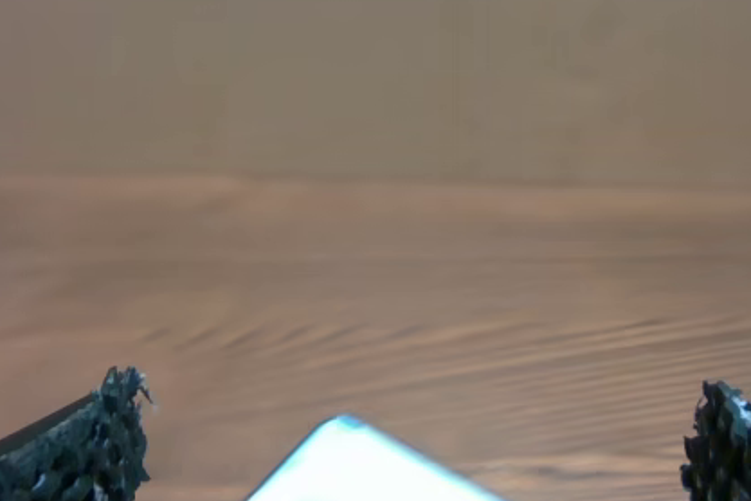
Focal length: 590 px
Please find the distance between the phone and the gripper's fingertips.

21.8 cm

